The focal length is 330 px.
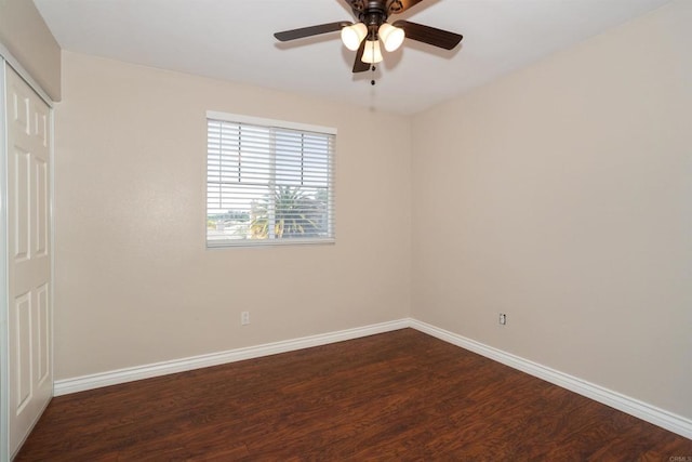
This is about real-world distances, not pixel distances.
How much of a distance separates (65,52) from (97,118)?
19.5 inches

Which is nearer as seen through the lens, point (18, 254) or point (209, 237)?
point (18, 254)

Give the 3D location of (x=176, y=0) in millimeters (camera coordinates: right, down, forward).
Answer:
(-1011, -1376, 1990)

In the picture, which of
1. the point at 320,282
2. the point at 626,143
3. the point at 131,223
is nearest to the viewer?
the point at 626,143

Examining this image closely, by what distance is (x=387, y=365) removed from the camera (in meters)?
3.01

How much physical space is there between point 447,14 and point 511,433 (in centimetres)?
264

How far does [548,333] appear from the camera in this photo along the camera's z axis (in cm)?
271

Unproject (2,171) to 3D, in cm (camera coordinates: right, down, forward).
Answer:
(-174, -30, 169)

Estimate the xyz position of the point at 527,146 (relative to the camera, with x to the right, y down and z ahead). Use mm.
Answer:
(1543, -718, 2838)

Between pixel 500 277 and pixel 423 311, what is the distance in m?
1.13

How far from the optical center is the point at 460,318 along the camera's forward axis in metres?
3.49

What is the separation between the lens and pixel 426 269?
392 centimetres

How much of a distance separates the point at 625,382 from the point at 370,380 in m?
1.77

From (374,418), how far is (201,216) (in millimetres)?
2150

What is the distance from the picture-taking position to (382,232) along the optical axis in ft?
12.9

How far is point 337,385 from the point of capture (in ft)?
8.64

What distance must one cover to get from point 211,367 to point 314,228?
1.62 metres

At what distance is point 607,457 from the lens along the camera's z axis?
6.00 ft

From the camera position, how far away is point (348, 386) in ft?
8.57

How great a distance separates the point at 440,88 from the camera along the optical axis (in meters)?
3.26

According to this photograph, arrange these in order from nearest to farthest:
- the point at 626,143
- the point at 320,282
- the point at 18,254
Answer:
1. the point at 18,254
2. the point at 626,143
3. the point at 320,282

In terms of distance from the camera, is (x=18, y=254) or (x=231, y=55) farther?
(x=231, y=55)

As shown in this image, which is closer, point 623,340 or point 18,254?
point 18,254
